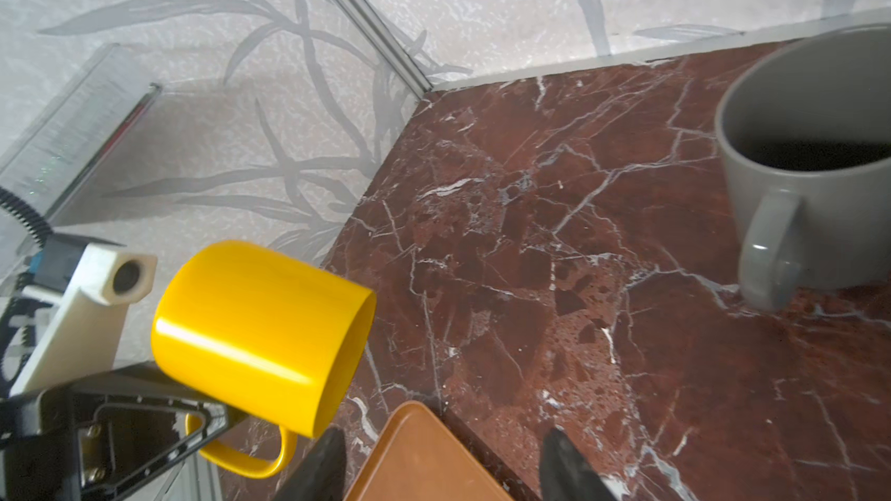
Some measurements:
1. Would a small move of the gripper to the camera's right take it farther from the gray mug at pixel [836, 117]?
no
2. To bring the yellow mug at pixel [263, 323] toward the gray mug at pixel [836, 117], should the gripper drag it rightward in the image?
yes
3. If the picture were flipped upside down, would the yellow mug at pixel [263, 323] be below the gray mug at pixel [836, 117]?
no
